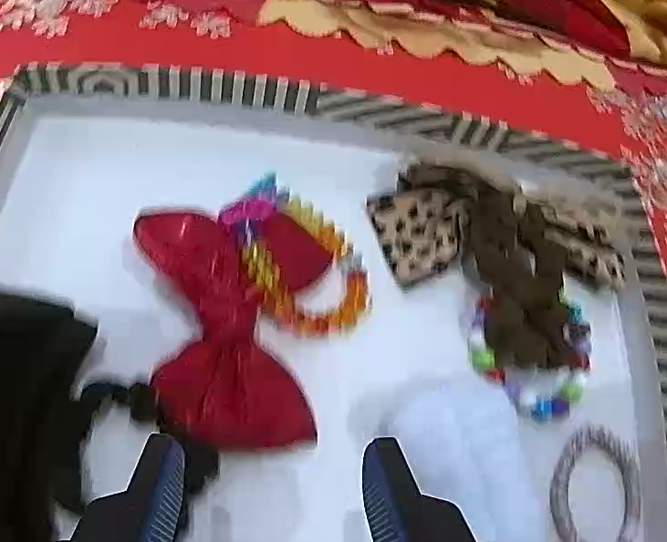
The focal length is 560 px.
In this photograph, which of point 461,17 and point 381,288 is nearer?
point 381,288

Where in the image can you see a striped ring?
[595, 495]

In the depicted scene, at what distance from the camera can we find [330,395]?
0.730ft

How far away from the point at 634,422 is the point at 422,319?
12.6 cm

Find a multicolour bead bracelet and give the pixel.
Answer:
[524, 386]

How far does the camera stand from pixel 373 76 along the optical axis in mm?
327

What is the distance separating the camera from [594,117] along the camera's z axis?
14.46 inches

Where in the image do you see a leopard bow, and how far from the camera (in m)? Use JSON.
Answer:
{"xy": [494, 244], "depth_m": 0.249}

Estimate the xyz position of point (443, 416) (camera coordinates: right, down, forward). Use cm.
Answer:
(3.9, 5.0, 19.0)

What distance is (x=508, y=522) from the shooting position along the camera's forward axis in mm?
176

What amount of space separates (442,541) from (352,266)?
17.2cm

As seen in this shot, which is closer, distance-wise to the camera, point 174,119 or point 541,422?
point 541,422

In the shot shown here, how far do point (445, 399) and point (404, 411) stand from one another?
0.015 m

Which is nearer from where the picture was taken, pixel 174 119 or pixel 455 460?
pixel 455 460

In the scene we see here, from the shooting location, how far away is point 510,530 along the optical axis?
175mm

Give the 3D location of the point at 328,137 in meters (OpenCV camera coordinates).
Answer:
(-0.002, -0.068, 0.282)

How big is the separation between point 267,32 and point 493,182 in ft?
0.561

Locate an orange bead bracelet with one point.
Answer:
[331, 307]

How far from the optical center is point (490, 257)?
24.6 centimetres

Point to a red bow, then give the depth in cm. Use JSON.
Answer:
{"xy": [227, 352], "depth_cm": 19.8}

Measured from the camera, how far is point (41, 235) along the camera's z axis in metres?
0.228

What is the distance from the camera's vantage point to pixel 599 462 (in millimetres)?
234
